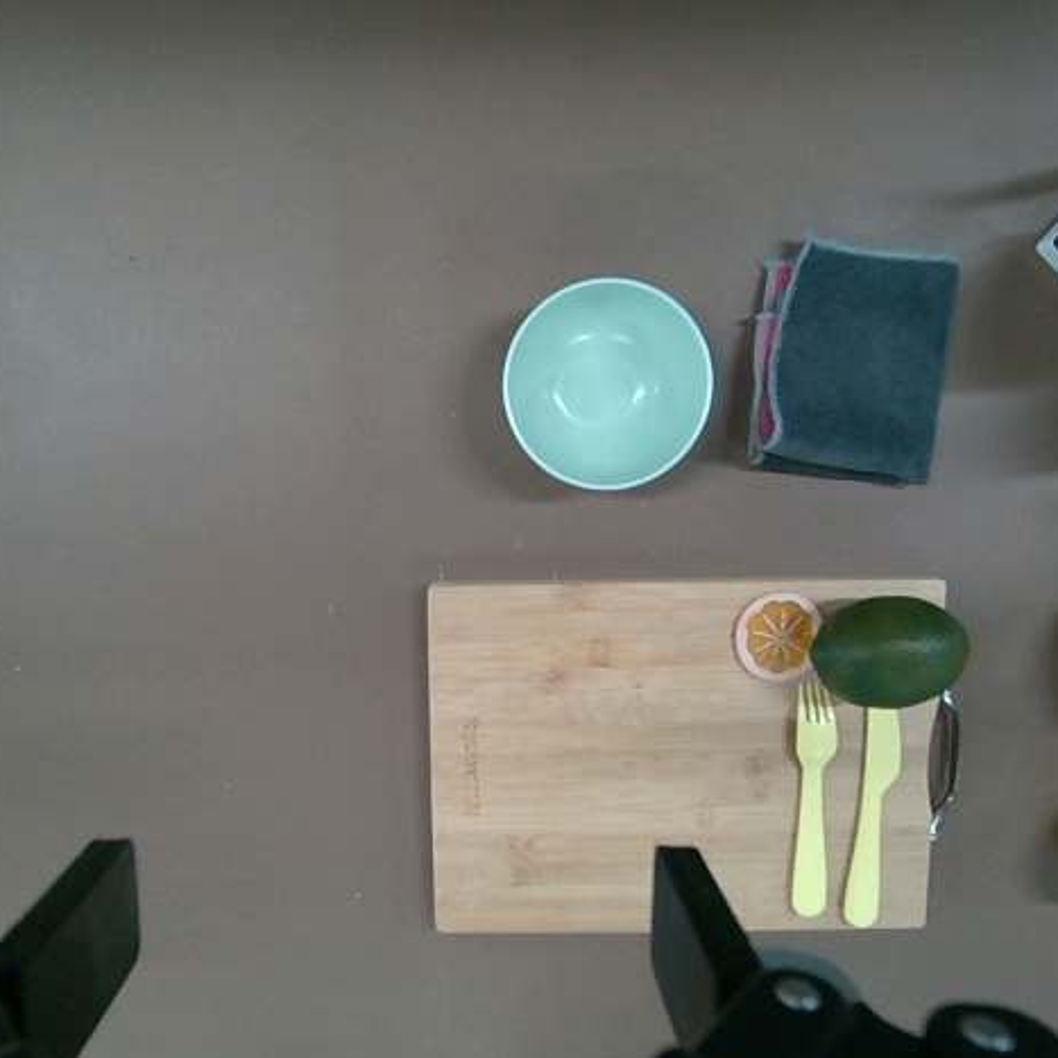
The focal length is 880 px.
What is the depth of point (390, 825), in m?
0.60
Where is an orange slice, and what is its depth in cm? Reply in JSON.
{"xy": [775, 633], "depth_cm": 55.4}
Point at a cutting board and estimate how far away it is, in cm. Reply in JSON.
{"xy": [603, 730], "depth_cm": 57.1}
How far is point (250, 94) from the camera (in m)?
0.54
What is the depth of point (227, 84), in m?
0.54
